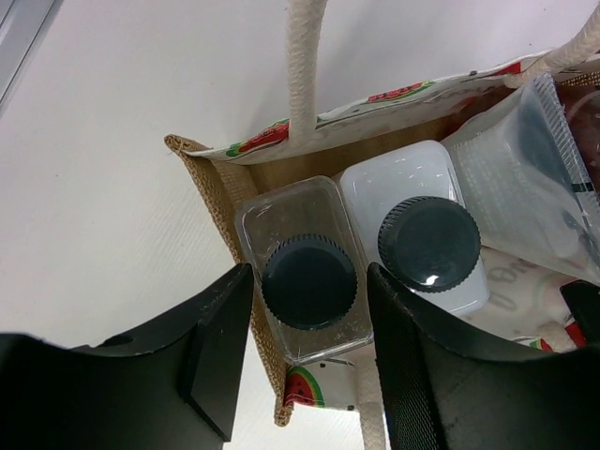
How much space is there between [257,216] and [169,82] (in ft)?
0.66

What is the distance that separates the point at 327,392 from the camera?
0.576ft

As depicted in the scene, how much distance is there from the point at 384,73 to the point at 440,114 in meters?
0.07

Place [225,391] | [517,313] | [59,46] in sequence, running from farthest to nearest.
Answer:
1. [59,46]
2. [517,313]
3. [225,391]

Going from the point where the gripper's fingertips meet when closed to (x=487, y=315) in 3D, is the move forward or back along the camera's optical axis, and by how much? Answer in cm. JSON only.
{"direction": "forward", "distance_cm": 7.0}

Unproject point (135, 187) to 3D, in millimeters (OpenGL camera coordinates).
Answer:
(-141, 31, -304)

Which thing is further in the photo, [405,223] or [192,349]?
[405,223]

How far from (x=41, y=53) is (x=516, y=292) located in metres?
0.39

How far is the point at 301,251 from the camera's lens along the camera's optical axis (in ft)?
0.43

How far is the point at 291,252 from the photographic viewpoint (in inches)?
5.18

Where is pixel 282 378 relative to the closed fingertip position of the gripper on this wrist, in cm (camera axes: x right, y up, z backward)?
(-1.1, -5.4, -2.5)

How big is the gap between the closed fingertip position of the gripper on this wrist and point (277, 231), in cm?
2.1

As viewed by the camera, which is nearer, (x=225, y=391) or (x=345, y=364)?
(x=225, y=391)

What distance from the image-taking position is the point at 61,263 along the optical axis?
30.9cm

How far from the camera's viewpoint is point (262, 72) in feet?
0.97

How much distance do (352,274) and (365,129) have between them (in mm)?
118

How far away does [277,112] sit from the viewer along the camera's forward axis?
0.981 feet

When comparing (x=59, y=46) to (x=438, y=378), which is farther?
(x=59, y=46)

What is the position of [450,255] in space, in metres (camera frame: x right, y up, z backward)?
(0.051, -0.011, -0.129)

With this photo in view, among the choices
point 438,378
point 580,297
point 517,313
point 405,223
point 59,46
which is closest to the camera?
point 438,378

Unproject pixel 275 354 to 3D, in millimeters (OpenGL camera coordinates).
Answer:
(-14, -61, -172)

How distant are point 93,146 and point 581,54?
0.32 metres

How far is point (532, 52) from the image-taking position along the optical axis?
0.29 m

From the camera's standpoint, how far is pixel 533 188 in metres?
0.13

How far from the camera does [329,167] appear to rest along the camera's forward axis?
0.967ft

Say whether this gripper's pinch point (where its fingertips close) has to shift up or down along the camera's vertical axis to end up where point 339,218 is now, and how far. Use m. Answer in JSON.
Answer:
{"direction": "up", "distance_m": 0.022}
